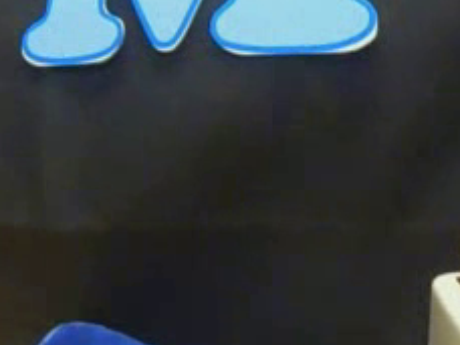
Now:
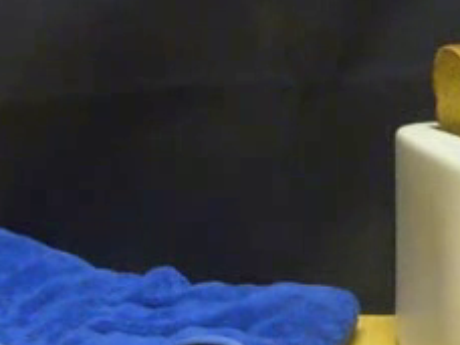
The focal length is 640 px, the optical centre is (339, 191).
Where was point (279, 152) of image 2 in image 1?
[337, 281]
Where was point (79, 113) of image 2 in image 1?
[175, 239]
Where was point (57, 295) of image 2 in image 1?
out of view
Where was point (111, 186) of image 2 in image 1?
[199, 298]
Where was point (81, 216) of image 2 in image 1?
[171, 320]
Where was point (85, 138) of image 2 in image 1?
[179, 259]
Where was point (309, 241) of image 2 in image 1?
out of view
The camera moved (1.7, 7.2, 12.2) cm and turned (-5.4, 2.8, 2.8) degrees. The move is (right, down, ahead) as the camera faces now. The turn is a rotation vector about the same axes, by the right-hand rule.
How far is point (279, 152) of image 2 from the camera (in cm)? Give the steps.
Match in image 1: (337, 281)
Lens distortion: too large to triangulate
Estimated depth ~ 47.0 cm
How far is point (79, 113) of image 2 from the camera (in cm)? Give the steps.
Match in image 1: (175, 239)
Lens distortion: too large to triangulate
Estimated depth ~ 46.3 cm
